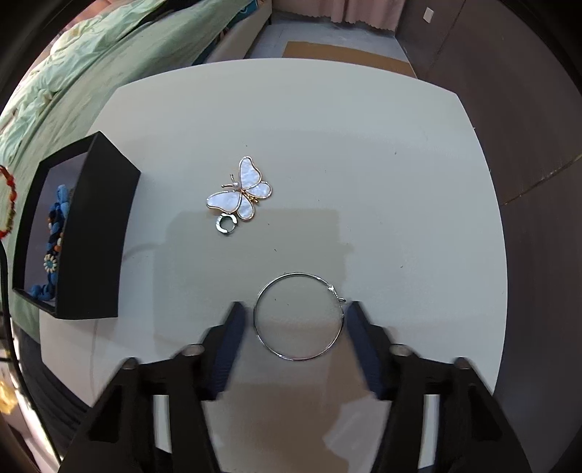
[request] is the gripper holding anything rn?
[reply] Doesn't look like it; a thin silver hoop sits between the open fingertips.
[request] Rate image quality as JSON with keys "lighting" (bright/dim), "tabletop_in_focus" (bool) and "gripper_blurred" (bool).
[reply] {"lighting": "bright", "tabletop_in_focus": true, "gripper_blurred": true}
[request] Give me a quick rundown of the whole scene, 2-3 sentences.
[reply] A white tabletop with rounded corners fills most of the view, with a butterfly-shaped trinket and a thin silver hoop lying on it. An open black box with blue beaded items inside sits at the left edge, and fabric is visible beyond the table at top left. Two dark gripper fingers reach in from the bottom.
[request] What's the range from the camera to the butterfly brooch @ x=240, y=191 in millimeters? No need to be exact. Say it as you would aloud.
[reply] one hundred thirty-six millimetres
